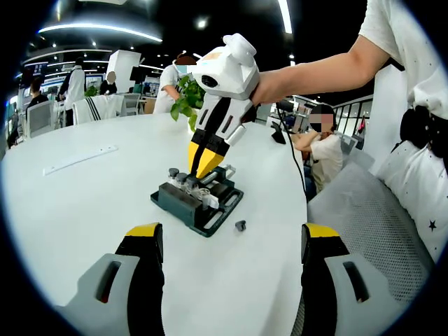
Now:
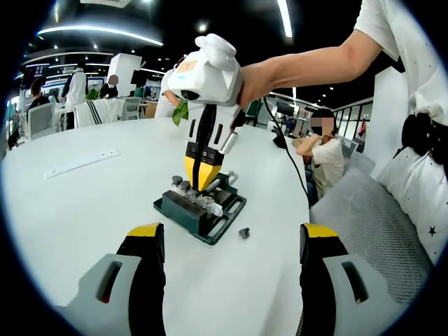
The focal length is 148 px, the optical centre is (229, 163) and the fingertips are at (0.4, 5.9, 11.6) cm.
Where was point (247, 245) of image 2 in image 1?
[244, 238]
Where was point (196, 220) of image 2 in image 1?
[192, 211]
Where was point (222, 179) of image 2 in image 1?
[219, 172]
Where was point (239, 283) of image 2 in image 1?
[236, 276]
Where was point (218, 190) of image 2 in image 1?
[214, 183]
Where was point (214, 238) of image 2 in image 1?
[210, 230]
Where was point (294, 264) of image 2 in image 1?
[295, 263]
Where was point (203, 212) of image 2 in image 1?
[199, 204]
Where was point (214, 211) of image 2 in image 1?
[210, 203]
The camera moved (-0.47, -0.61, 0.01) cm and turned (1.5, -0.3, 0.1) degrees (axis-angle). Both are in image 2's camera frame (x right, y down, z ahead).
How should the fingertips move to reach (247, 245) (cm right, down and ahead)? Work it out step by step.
Match in image 1: (244, 238)
Lens distortion: too large to triangulate
Estimated depth ≈ 21.4 cm
Right of the camera ≈ 3.0 cm
Down from the camera ≈ 13.3 cm
Offset = (right, down, depth) - fingertips = (3.0, 13.3, 21.4) - (0.4, 5.9, 11.6) = (2.6, 7.4, 9.8) cm
Between the fingers? no
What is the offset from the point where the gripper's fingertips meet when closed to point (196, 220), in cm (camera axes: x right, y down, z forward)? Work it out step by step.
Match in image 1: (192, 211)
Lens distortion: small
With the camera's turn undone = (192, 211) rotated by (-1.5, 0.3, -0.1) degrees = (193, 215)
Disparity in y = 215 - 220 = -5 px, too small to triangulate
Estimated depth ≈ 19.9 cm
Right of the camera ≈ -4.7 cm
Down from the camera ≈ 8.2 cm
Offset = (right, down, depth) - fingertips = (-4.7, 8.2, 19.9) - (0.4, 5.9, 11.6) = (-5.1, 2.3, 8.3) cm
Between the fingers? no
